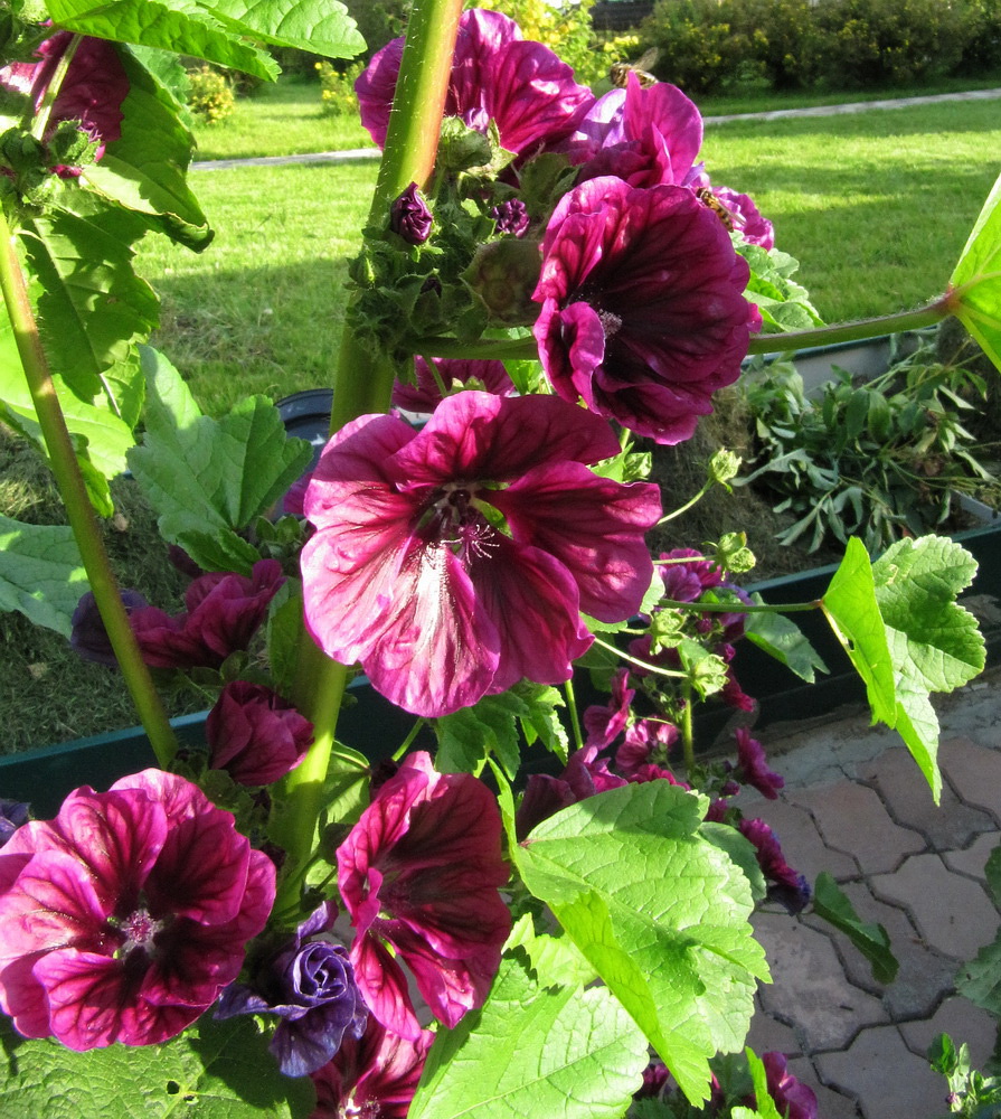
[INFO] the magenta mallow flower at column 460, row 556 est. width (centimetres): 7.2
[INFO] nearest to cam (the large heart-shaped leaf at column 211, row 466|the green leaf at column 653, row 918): green leaf
